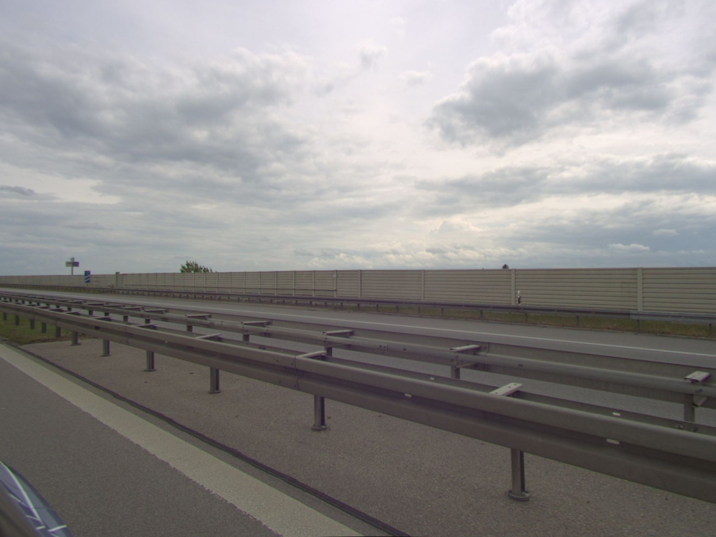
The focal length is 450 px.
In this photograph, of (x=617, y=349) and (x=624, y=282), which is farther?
(x=624, y=282)

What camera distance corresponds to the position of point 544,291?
18.8 m

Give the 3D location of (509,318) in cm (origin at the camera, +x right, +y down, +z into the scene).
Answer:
(647, 207, 1884)

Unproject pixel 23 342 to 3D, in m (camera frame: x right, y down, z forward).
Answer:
(-7.40, 1.59, 10.22)

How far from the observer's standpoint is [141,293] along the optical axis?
43.9 metres

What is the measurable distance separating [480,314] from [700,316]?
8.34 metres

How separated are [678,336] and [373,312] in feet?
43.8

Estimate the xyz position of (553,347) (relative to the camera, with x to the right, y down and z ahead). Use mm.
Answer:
(4732, 1859, 10638)

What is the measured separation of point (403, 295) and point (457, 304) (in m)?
4.77

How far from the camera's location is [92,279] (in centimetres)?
6014

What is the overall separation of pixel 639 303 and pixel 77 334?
711 inches

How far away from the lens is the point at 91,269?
5980 cm

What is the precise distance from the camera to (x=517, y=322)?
58.8 feet

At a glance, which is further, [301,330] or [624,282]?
[624,282]

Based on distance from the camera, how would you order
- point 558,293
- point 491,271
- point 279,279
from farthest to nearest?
point 279,279
point 491,271
point 558,293

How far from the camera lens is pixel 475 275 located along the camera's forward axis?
21.1 meters

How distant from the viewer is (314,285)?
28.1m

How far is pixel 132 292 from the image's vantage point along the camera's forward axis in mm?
45399

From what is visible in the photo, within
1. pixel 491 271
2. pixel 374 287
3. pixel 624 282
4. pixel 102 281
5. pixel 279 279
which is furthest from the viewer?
pixel 102 281

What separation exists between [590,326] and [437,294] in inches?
310

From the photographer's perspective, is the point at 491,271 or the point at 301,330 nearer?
the point at 301,330

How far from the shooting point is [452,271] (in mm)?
21946

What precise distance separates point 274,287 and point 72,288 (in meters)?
49.7
